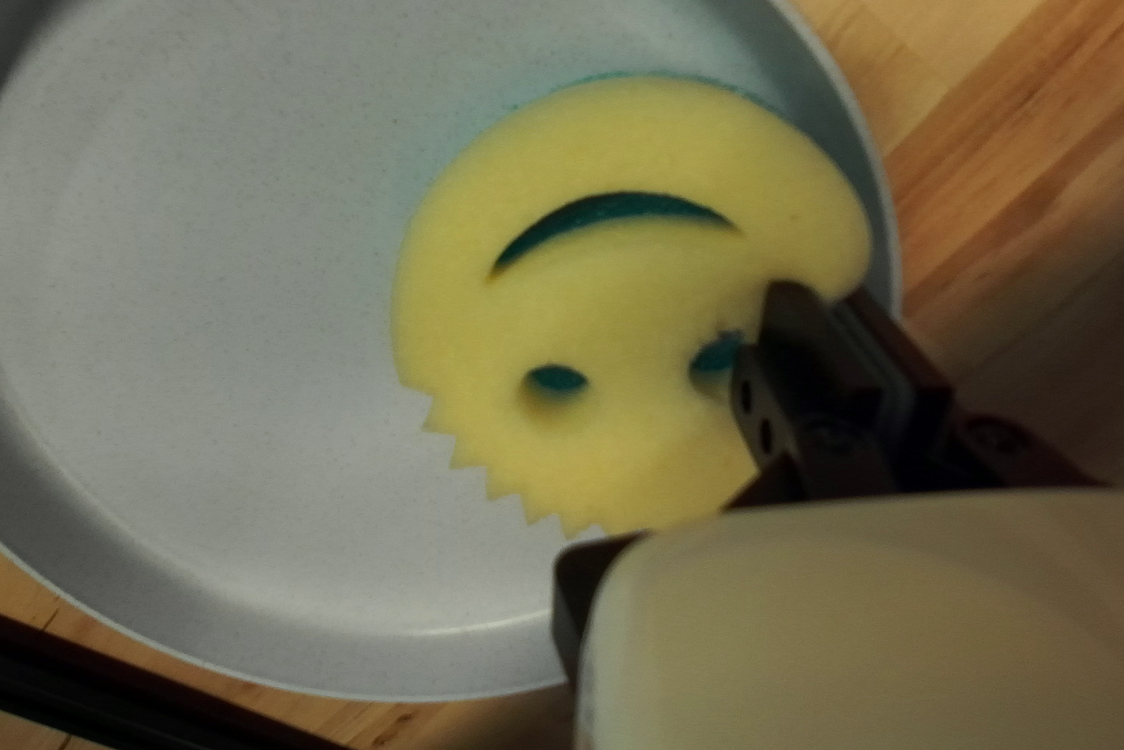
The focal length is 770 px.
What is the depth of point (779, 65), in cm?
16.2
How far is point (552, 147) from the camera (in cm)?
13.6
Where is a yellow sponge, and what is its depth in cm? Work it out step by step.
Location: (639, 298)
Opposite edges: (501, 496), (723, 87)
Size in the image = sqrt((723 - 501)**2 + (496 - 87)**2) = 465 px
Real size ~ 9.5 cm
Distance = focal length * real size / size in the image = 770 * 9.5 / 465 = 15.7 cm
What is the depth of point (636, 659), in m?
0.066
